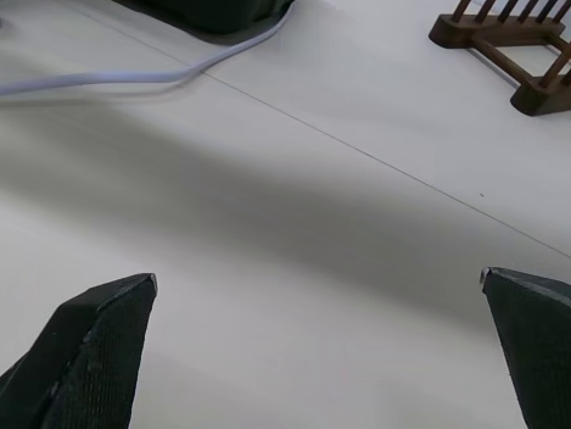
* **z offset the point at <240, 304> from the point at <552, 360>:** 3.7 inches
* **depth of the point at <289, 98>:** 11.6 inches
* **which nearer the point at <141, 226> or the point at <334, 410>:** the point at <334, 410>
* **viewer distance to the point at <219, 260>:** 7.3 inches
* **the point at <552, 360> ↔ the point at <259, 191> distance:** 6.3 inches
